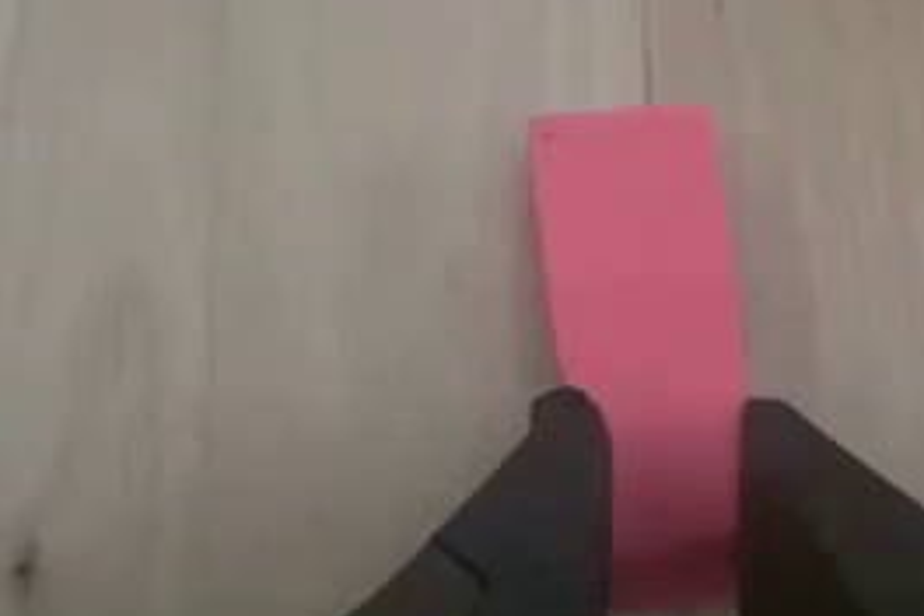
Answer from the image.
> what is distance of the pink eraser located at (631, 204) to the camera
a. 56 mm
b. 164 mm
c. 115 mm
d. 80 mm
c. 115 mm
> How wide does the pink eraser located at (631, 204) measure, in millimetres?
18 mm.
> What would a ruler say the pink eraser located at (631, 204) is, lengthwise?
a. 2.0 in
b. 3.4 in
a. 2.0 in
